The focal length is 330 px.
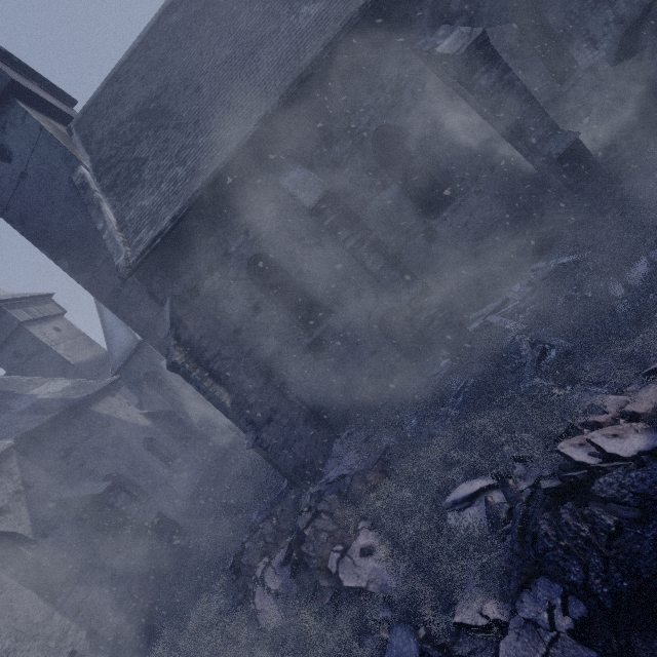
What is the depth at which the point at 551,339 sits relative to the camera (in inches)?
234

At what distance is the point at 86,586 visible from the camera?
9711mm

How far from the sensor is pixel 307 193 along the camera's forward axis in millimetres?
7180

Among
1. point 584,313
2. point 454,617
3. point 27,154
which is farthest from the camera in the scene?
point 27,154

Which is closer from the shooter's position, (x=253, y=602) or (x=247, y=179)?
(x=253, y=602)

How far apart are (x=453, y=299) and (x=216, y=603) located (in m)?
9.39

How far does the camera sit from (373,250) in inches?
285

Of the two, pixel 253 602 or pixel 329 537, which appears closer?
pixel 329 537

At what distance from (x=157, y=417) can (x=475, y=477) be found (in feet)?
54.8

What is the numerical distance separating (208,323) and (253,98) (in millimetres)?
5592

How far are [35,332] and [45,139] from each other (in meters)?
14.7

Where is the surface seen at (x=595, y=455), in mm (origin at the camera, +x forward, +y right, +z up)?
(3557, 2895, -1373)

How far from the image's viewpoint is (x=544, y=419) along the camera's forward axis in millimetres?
4656

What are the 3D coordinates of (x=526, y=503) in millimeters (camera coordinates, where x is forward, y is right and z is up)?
(4027, 2423, -2146)

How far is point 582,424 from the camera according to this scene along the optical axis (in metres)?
4.22

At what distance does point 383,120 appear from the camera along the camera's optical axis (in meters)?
7.84

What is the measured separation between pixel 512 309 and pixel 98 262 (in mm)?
12135

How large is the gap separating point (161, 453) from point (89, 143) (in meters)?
13.5

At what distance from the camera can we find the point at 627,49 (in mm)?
7355

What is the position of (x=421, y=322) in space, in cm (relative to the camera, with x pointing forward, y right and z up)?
(780, 221, 13)

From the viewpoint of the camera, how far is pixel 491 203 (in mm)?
8328

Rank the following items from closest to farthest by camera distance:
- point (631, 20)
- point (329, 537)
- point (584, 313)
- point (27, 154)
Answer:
1. point (584, 313)
2. point (329, 537)
3. point (631, 20)
4. point (27, 154)

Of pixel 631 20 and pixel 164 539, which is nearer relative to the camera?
pixel 631 20
